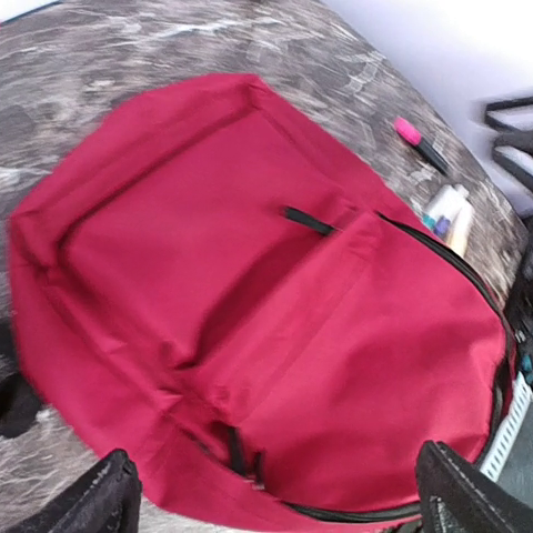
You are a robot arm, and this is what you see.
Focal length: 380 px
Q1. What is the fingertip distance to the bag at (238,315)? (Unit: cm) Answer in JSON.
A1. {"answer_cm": 18.1}

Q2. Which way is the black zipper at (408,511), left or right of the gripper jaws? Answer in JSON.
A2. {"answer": "right"}

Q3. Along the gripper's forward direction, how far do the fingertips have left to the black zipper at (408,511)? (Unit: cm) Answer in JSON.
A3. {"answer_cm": 4.9}

